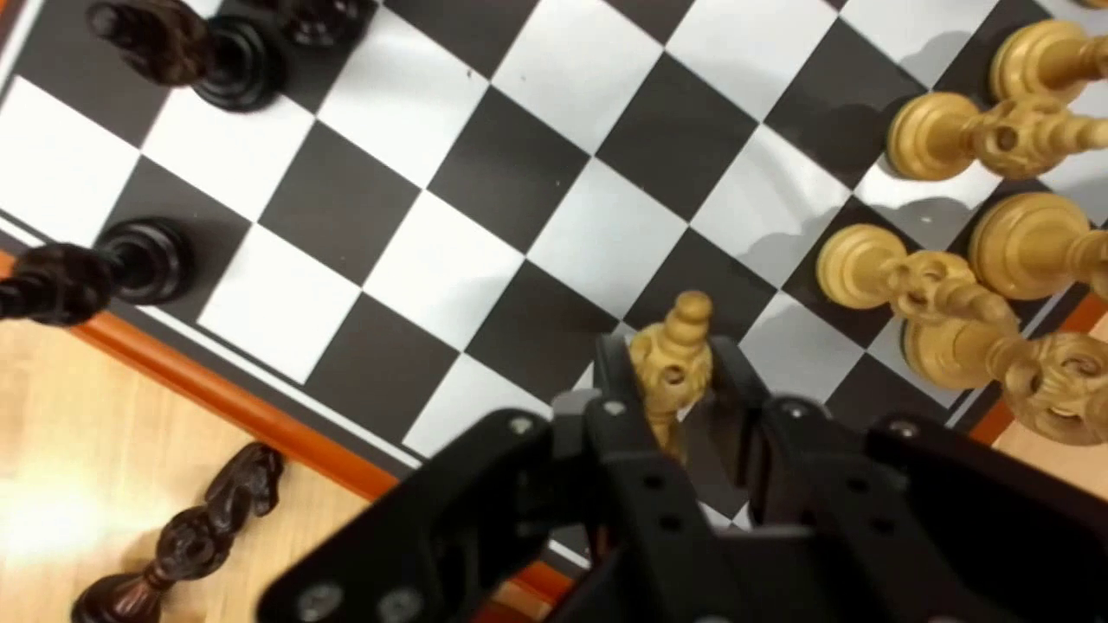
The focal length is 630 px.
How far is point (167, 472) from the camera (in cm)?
24.7
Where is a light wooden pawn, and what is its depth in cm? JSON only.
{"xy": [871, 275], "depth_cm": 20.0}
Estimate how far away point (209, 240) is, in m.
0.207
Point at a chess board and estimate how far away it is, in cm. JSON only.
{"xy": [551, 161], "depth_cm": 20.6}
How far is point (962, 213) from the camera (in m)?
0.216
